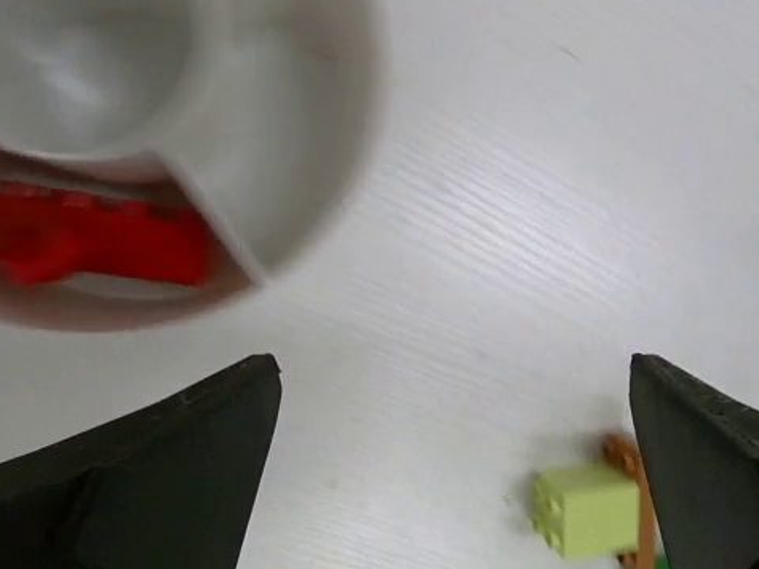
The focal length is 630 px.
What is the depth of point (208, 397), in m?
0.114
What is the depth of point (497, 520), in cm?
30.5
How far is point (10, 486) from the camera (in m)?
0.074
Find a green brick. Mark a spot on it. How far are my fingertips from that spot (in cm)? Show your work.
Where the fingertips would meet: at (449, 368), depth ≈ 14.9 cm
Green brick: at (588, 502), depth ≈ 28.5 cm
Ahead = object depth − fingertip depth = 28.5 − 14.9 = 13.6 cm
Right of the fingertips ≈ 5.8 cm
Down from the fingertips ≈ 7.6 cm
Total distance = √(ahead² + right² + down²) = √(13.6² + 5.8² + 7.6²) = 16.6 cm
